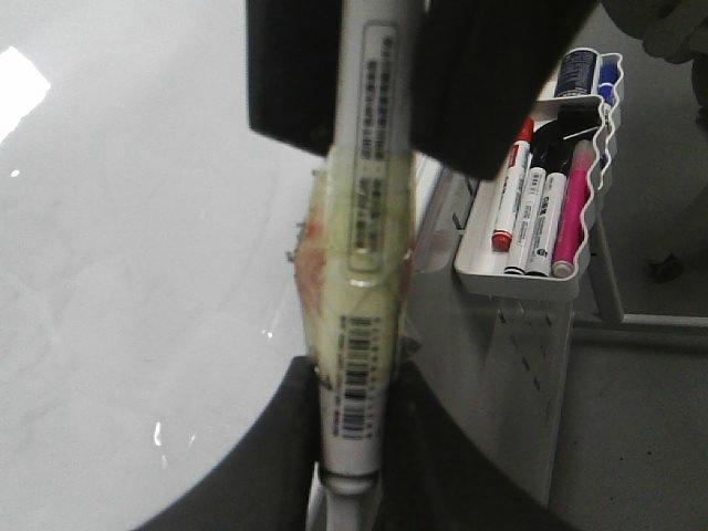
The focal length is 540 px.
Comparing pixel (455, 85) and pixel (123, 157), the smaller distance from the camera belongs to pixel (455, 85).
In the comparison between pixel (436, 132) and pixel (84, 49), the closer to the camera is pixel (436, 132).
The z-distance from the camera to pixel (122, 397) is 17.9cm.
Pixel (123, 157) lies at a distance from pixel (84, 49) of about 5.4cm.
